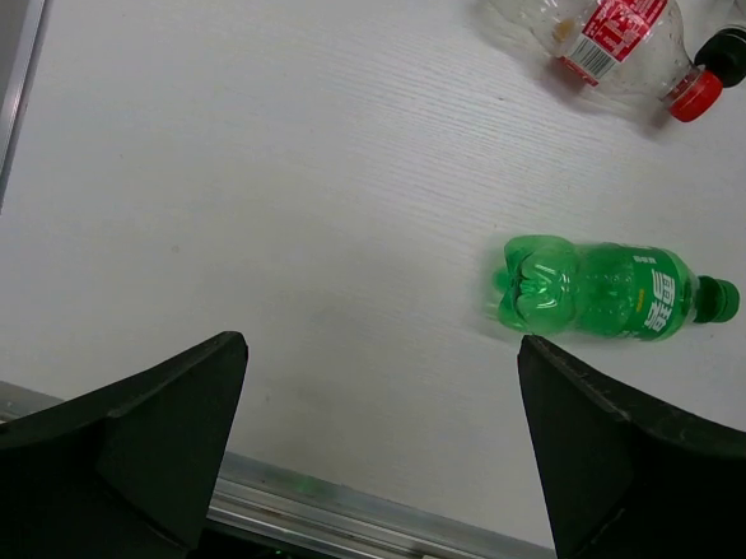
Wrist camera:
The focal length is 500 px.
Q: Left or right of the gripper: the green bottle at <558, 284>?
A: right
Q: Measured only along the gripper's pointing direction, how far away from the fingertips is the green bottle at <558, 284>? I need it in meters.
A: about 0.10 meters
